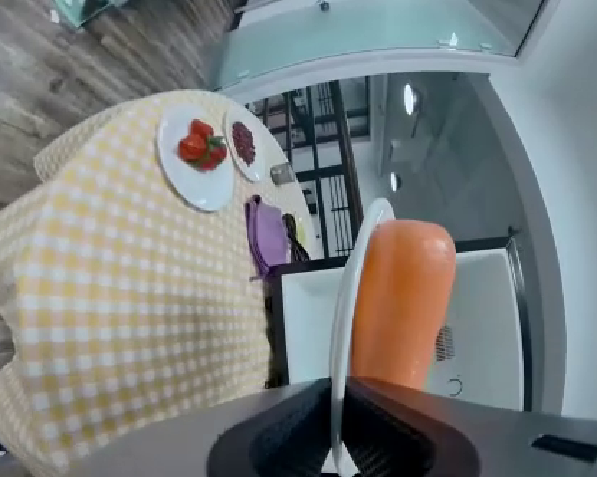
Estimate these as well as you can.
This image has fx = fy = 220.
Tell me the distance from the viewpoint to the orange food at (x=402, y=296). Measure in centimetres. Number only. 8.5
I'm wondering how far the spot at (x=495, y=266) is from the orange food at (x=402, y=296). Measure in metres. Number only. 0.335
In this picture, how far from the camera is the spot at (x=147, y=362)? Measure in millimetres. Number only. 157
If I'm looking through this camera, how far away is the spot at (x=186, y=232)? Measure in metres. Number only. 0.247
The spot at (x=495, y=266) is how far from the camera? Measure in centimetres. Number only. 26.9
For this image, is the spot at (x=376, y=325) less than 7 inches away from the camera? Yes.
